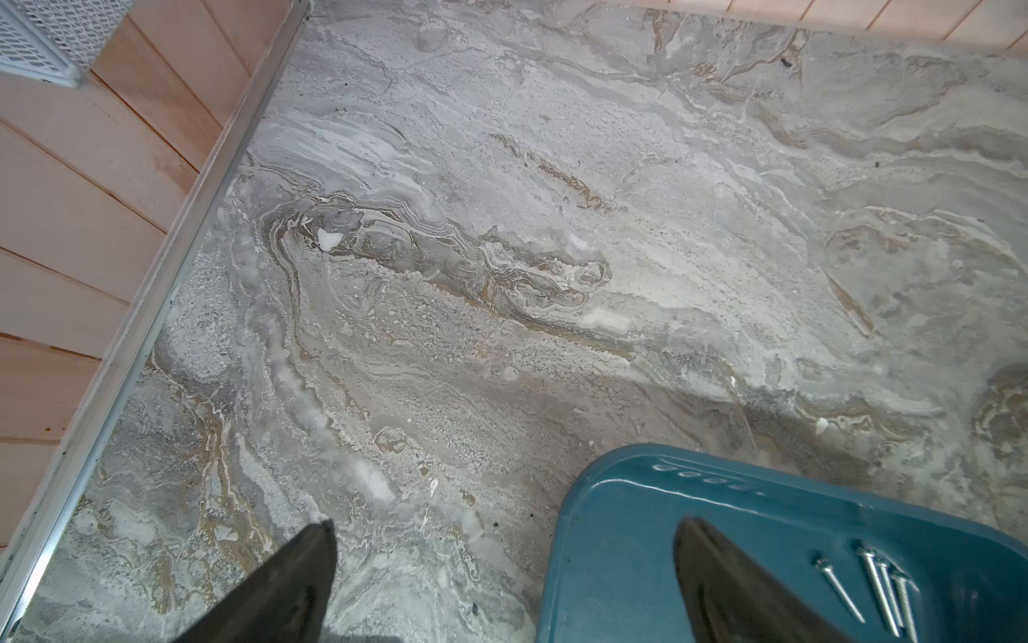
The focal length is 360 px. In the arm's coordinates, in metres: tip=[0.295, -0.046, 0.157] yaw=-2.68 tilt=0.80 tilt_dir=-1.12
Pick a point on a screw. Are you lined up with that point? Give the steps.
Screw: pixel (822, 563)
Going straight down, the gripper lands at: (504, 490)
Error right in the image ~ 0.194 m
Error up in the image ~ -0.039 m
Image right, in the arm's axes = (cos(yaw), sin(yaw)) = (cos(-2.68), sin(-2.68)) = (-0.895, -0.445)
Image up, in the arm's axes = (-sin(yaw), cos(yaw)) = (0.445, -0.895)
Move = error right * image right + error up * image up = 0.194 * (-0.895, -0.445) + (-0.039) * (0.445, -0.895) = (-0.191, -0.051) m
Target = tip + move = (0.295, -0.046) + (-0.191, -0.051) = (0.104, -0.097) m
Distance to move = sqrt((-0.191)**2 + (-0.051)**2) = 0.198 m
Lined up (within 0.02 m)? 0.198 >= 0.02, so no
